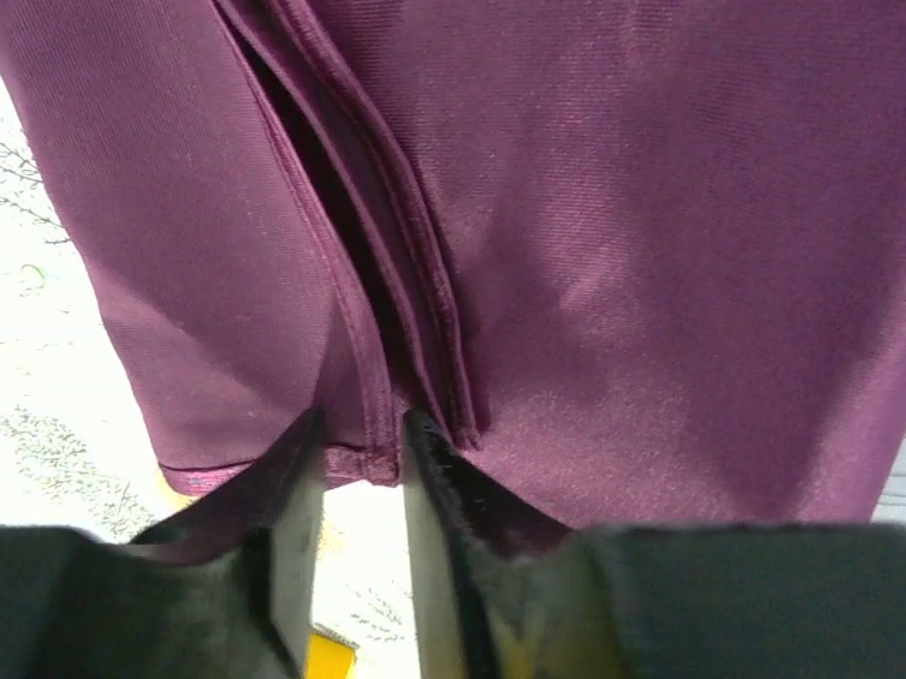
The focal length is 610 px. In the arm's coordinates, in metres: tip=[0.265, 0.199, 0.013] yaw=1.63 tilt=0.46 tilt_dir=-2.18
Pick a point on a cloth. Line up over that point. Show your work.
Cloth: pixel (565, 222)
Going straight down, the gripper lands at: (362, 421)
Offset right in the image ≈ 0.038 m
Offset up in the image ≈ 0.054 m
Image right, in the arm's axes = (cos(yaw), sin(yaw)) = (cos(1.63), sin(1.63)) = (-0.059, 0.998)
Image up, in the arm's axes = (-sin(yaw), cos(yaw)) = (-0.998, -0.059)
Move = offset right × image right + offset up × image up = 0.038 × (-0.059, 0.998) + 0.054 × (-0.998, -0.059) = (-0.056, 0.035) m
Target = tip + move = (0.265, 0.199) + (-0.056, 0.035) = (0.209, 0.234) m
Length of the move = √((-0.056)² + 0.035²) = 0.066 m
Already lined up (within 0.02 m)? 0.066 ≥ 0.02, so no
